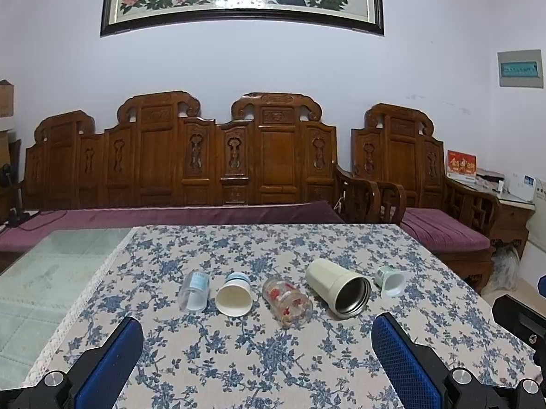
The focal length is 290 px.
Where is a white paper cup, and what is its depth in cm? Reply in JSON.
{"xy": [234, 299], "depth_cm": 53.4}
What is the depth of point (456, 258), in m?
1.139
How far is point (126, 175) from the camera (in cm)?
155.2
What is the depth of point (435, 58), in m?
1.401
